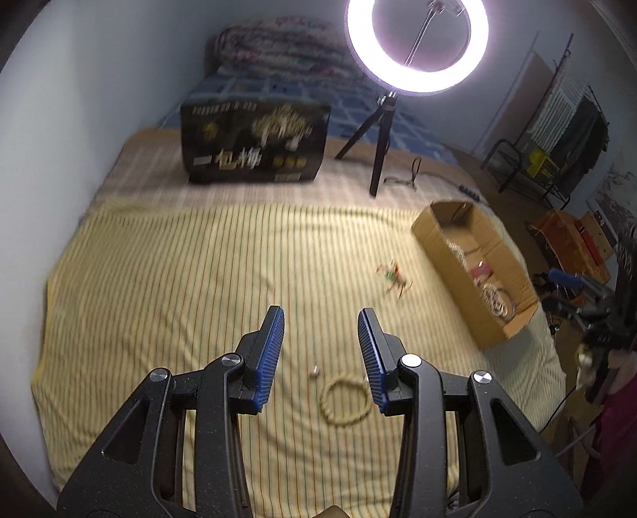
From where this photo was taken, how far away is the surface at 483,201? From where the picture was taken, the surface at 483,201 is about 598mm away.
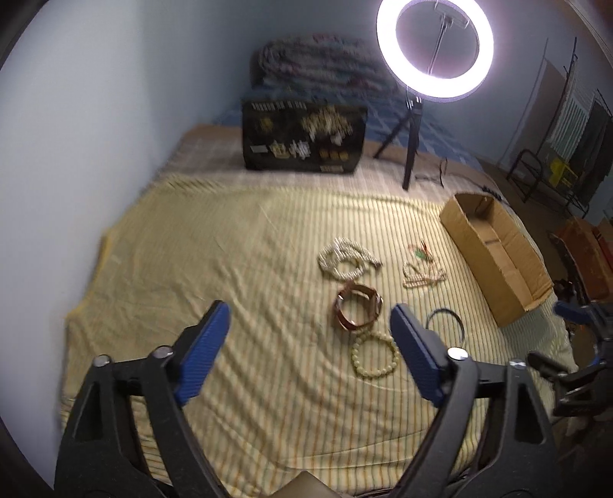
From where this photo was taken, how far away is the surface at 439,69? From where the picture was taken, the surface at 439,69 is about 316mm away.
